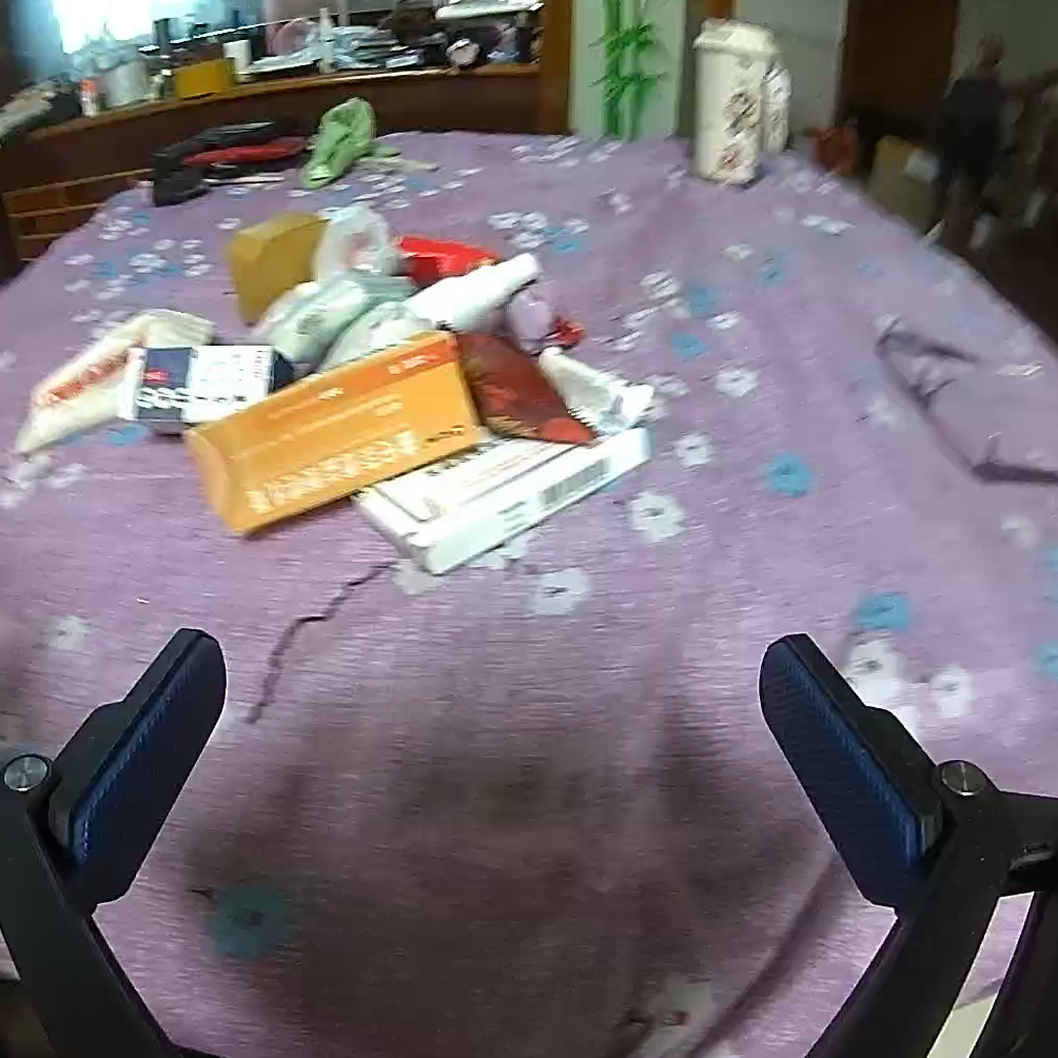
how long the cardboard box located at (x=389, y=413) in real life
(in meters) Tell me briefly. In real life, the cardboard box located at (x=389, y=413) is about 0.108 m long.
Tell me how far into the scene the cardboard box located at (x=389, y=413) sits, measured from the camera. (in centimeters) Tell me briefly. The camera is separated from the cardboard box located at (x=389, y=413) by 24.3 cm.
